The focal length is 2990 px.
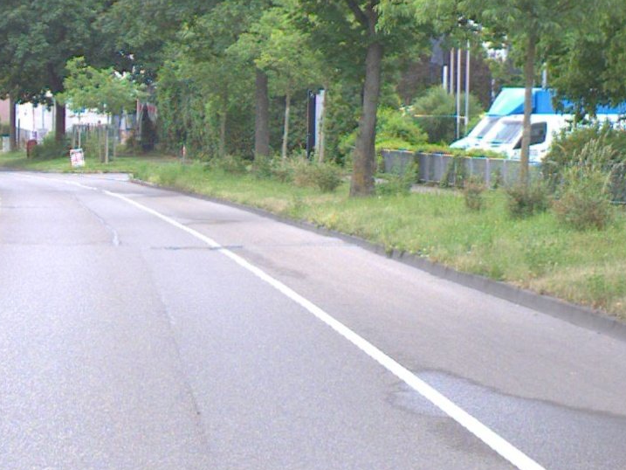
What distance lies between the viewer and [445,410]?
55.5ft

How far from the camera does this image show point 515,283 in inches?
1159

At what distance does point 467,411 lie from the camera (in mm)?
16888

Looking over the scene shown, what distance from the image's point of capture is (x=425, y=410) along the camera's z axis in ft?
56.3

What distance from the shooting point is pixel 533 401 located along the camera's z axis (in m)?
17.6

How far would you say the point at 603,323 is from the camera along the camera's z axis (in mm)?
24445

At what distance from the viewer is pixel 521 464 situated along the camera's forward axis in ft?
46.7
